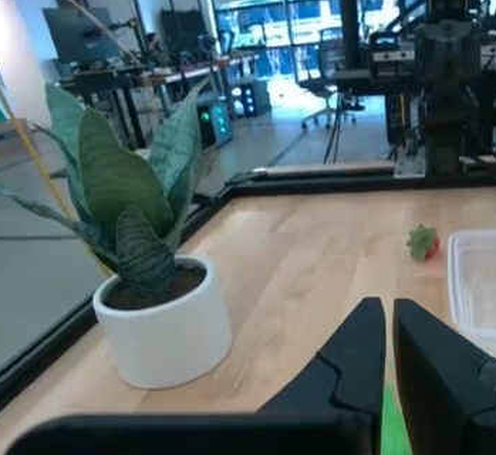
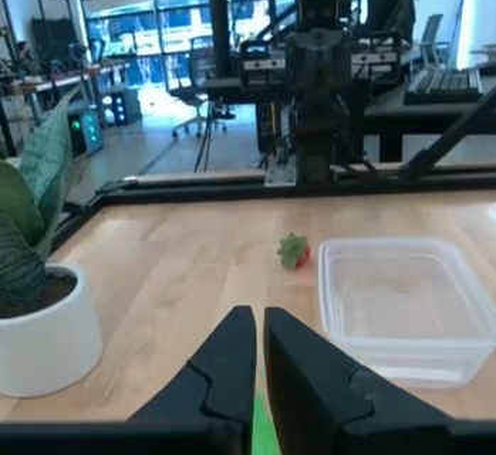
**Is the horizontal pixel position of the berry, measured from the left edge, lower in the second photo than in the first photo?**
Yes.

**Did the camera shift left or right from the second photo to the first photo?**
Left.

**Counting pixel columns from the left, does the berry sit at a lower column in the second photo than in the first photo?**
Yes.

